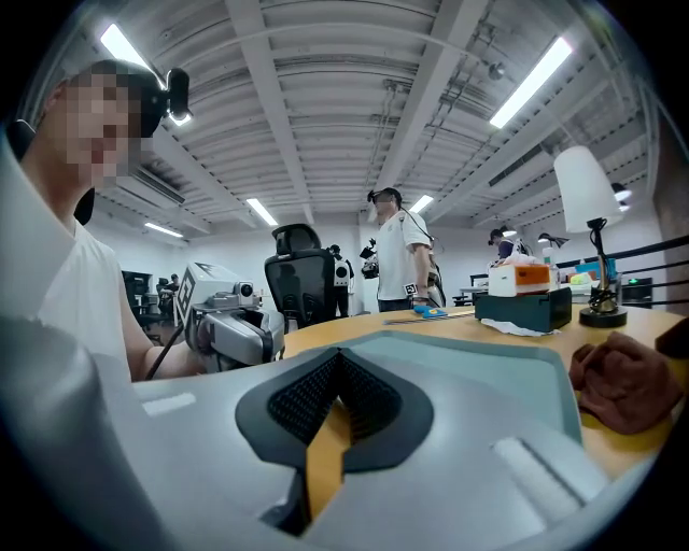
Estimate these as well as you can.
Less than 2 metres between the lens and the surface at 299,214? no
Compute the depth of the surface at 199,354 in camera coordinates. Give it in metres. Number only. 0.14
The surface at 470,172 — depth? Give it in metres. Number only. 2.54
